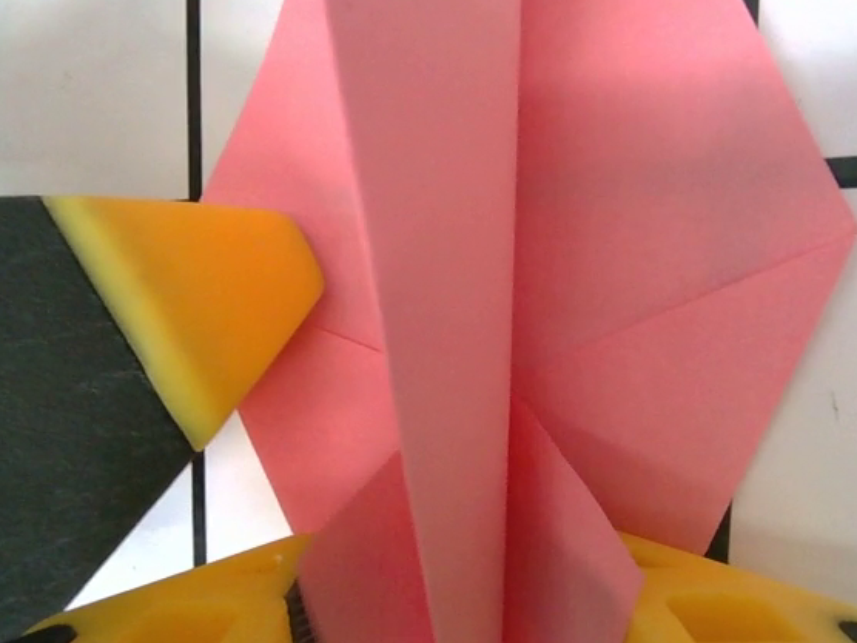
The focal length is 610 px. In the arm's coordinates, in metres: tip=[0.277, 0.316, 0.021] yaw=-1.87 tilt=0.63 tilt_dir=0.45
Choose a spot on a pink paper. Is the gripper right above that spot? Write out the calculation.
Pink paper: at (623, 270)
Where the gripper would land: (450, 562)
Offset right in the picture ≈ 0.025 m
Offset up in the picture ≈ 0.043 m
Picture right, in the arm's axes = (cos(yaw), sin(yaw)) = (cos(-1.87), sin(-1.87)) = (-0.295, -0.956)
Picture up, in the arm's axes = (-sin(yaw), cos(yaw)) = (0.956, -0.295)
Move = offset right · picture right + offset up · picture up = 0.025 · (-0.295, -0.956) + 0.043 · (0.956, -0.295) = (0.034, -0.037) m
New position = tip + move = (0.277, 0.316) + (0.034, -0.037) = (0.311, 0.279) m
Length of the move = √(0.034² + (-0.037)²) = 0.050 m
Lined up (within 0.02 m)? 0.050 ≥ 0.02, so no
